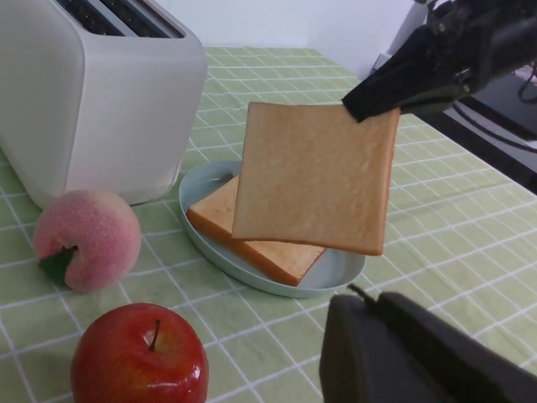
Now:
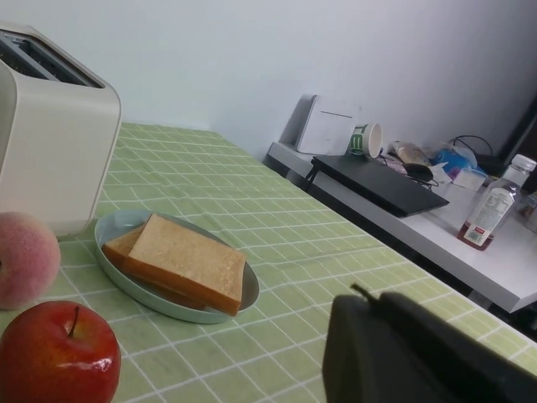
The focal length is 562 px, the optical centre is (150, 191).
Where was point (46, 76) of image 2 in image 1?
[118, 27]
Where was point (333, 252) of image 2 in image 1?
[450, 195]
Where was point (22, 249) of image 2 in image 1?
[99, 235]
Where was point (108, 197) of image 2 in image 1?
[194, 144]
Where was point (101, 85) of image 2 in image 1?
[181, 32]
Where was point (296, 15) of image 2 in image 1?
out of view
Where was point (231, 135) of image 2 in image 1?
[331, 52]
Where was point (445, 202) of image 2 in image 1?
out of view
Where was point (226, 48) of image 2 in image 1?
out of view
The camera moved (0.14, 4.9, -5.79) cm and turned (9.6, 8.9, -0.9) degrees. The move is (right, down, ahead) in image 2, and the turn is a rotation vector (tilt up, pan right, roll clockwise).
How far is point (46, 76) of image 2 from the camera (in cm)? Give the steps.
Match in image 1: (118, 27)
Lens distortion: small
Corrected for the turn = (118, 27) rotated by (-9.6, -8.9, 0.9) degrees = (33, 122)
Parallax in y = 122 − 76 = 46 px
Pixels from centre = 122 − 191 = -69 px
Depth = (focal length × move down − pixels from centre × move ahead) / parallax = (562 × 4.9 − (-69) × (-5.79)) / 46 = (2753.8 − 399.51) / 46 = 2354.29 / 46 = 51.2 cm
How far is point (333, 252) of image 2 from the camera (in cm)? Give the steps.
Match in image 1: (450, 195)
Lens distortion: small
Corrected for the turn = (450, 195) rotated by (-9.6, -8.9, 0.9) degrees = (348, 291)
Parallax in y = 291 − 252 = 39 px
Pixels from centre = 291 − 191 = 100 px
Depth = (focal length × move down − pixels from centre × move ahead) / parallax = (562 × 4.9 − 100 × (-5.79)) / 39 = (2753.8 − (-579)) / 39 = 3332.8 / 39 = 85.5 cm
